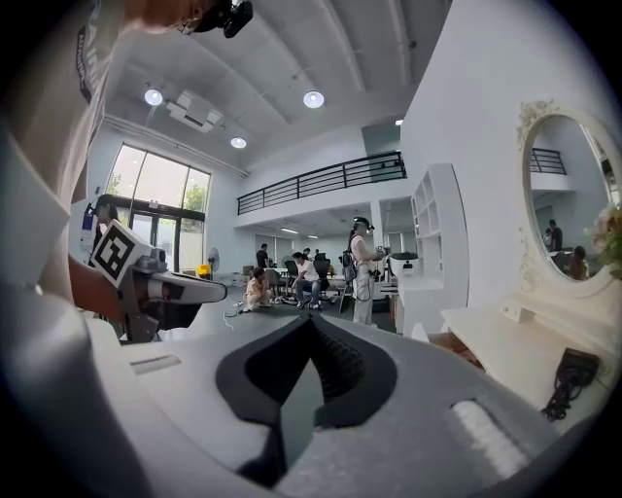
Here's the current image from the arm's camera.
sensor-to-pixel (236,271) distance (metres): 5.5
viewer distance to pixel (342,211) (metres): 4.2
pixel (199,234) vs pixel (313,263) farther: pixel (199,234)
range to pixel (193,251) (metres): 4.4
